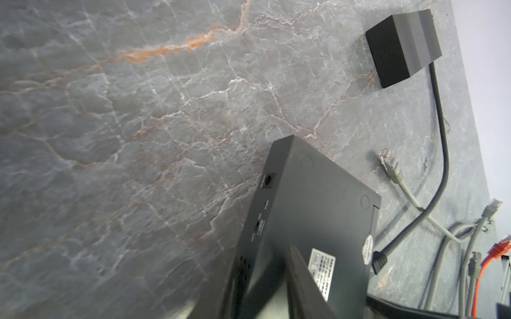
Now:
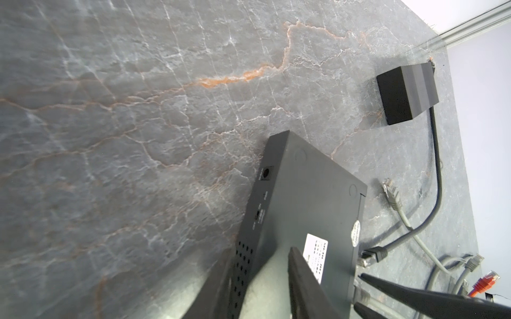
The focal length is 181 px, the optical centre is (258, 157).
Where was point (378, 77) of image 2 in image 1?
[367, 34]
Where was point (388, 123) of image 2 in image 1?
[382, 86]
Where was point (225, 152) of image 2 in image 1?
[169, 139]
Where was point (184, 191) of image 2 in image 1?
[115, 194]
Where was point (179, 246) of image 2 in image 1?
[116, 260]
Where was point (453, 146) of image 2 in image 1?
[461, 105]
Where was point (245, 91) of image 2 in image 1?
[191, 62]
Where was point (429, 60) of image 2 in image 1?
[428, 9]
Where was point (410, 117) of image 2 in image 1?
[408, 75]
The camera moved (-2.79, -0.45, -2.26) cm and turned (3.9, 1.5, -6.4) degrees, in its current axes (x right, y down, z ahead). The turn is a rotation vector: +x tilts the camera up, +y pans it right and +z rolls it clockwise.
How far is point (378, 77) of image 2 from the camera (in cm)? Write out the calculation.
Same point in image 1: (367, 34)
Lens distortion: small, but non-square pixels can throw off triangulation
Depth ≈ 24.6 cm
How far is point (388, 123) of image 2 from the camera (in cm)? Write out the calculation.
Same point in image 1: (382, 86)
Lens distortion: small
Corrected for the turn = (382, 86) rotated by (-3.9, -1.5, 6.4) degrees = (379, 114)
Disparity in x = 379 − 388 = -9 px, too small to triangulate
Depth ≈ 25.2 cm
